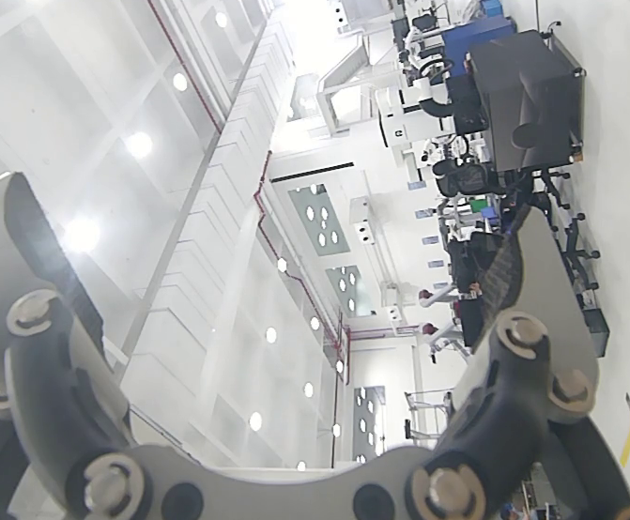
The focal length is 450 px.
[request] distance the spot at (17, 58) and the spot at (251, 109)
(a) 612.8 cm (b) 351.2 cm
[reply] (b)
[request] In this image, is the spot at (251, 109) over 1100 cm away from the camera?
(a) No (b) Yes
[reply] (a)
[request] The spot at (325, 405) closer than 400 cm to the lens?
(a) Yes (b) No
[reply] (b)
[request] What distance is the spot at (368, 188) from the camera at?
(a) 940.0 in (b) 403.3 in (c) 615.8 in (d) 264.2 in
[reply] (d)
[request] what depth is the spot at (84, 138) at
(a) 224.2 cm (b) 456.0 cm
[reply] (b)
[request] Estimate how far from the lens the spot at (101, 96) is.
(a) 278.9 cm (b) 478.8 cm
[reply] (b)
